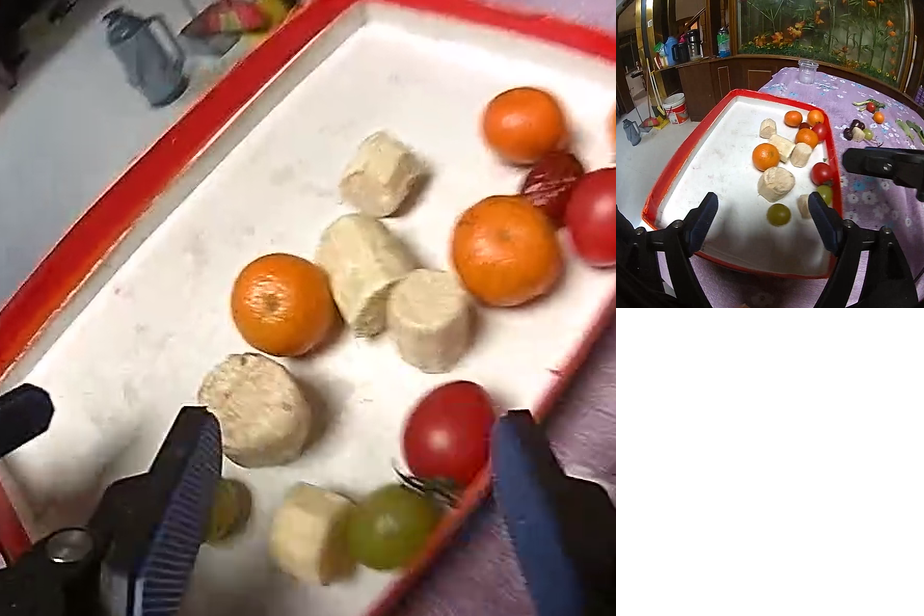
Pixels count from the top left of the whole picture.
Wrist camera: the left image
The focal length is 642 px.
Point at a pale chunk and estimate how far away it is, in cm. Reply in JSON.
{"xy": [310, 531], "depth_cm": 17.0}
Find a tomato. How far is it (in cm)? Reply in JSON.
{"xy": [446, 434], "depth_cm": 16.9}
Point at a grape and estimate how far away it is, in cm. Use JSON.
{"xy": [391, 525], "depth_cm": 16.4}
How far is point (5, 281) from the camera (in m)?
1.871
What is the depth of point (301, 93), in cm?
31.9
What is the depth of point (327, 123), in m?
0.300
